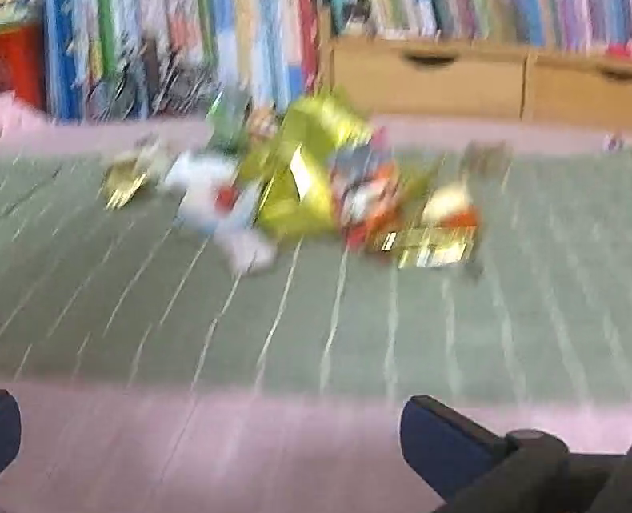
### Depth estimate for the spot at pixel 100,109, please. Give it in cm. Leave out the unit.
72

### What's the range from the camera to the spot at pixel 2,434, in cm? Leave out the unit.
10

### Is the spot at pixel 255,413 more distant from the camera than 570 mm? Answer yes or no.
no

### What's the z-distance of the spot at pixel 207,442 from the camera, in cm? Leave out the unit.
23

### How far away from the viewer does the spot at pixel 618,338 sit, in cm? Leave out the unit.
28

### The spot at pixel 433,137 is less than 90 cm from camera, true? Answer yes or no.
yes

